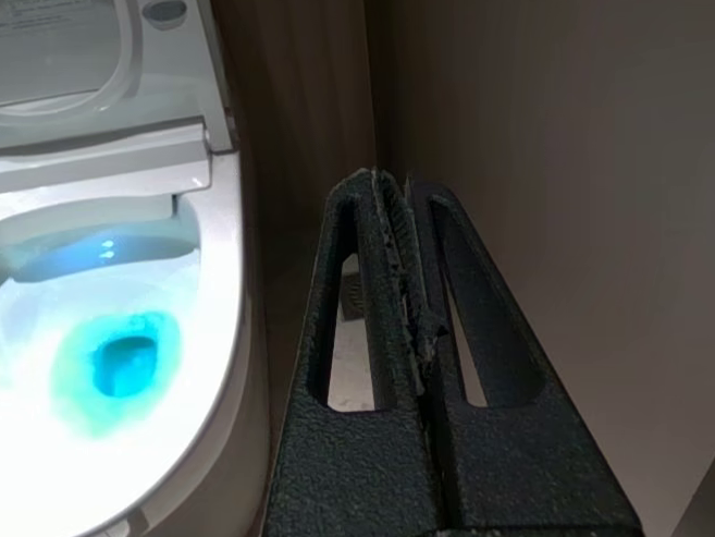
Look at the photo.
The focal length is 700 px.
[request] Which sits in front relative to the camera, the point at column 367, row 41 or the point at column 49, row 330?
(a) the point at column 49, row 330 (b) the point at column 367, row 41
[reply] a
[request] Work out how far the point at column 133, row 516 is from the camera's viewpoint.
(a) 16.0 cm (b) 104.3 cm (c) 29.9 cm (d) 55.8 cm
[reply] d
[request] Quick one: depth of the point at column 419, row 39?
(a) 76.6 cm (b) 40.1 cm
[reply] a
